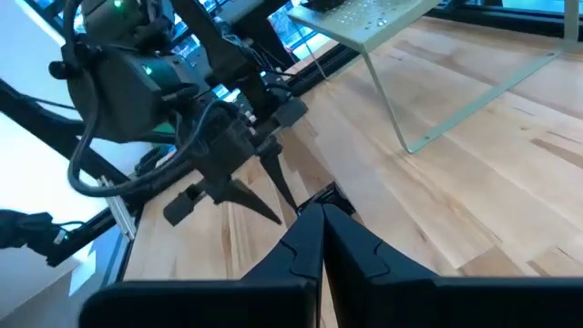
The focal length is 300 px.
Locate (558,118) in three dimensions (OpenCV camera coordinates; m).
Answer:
(0.255, -0.046, 0.285)

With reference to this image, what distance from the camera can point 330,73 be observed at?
0.619 metres

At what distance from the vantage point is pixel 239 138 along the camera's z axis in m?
0.258

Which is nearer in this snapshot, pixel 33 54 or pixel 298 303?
pixel 298 303

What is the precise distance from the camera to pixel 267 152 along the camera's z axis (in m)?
0.307

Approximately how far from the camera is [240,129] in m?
0.261

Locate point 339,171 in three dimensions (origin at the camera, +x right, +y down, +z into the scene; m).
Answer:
(0.057, 0.008, 0.401)

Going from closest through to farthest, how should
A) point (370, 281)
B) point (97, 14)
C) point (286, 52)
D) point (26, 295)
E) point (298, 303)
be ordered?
point (298, 303) → point (370, 281) → point (97, 14) → point (286, 52) → point (26, 295)

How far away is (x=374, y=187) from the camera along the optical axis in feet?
1.146

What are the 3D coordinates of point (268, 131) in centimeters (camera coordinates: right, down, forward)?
(-3.0, -3.5, 30.7)

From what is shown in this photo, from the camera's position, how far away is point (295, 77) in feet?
2.146

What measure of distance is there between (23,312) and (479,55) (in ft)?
12.227

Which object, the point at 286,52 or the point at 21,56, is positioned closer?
the point at 286,52

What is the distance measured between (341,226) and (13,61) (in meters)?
3.551

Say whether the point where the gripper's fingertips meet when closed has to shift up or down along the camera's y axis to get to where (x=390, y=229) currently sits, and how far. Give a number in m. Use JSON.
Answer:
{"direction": "down", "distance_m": 0.046}

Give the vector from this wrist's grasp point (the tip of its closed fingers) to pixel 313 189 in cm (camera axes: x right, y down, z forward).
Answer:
(1.2, 1.4, 29.4)

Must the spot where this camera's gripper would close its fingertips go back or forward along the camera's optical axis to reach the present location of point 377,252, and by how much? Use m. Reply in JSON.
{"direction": "back", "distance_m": 0.041}

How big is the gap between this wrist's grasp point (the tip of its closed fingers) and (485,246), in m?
0.204

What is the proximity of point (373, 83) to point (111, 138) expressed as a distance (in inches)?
16.22

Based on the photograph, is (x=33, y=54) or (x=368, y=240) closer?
(x=368, y=240)

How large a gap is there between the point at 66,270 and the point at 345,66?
11.053ft

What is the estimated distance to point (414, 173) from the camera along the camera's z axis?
33.3 cm

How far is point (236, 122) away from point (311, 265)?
21.5cm

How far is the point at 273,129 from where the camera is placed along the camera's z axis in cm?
30.7

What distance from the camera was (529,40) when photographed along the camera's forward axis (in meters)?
0.377

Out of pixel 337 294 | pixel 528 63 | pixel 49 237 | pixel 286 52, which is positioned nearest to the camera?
pixel 337 294

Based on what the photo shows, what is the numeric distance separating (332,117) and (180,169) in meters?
0.364
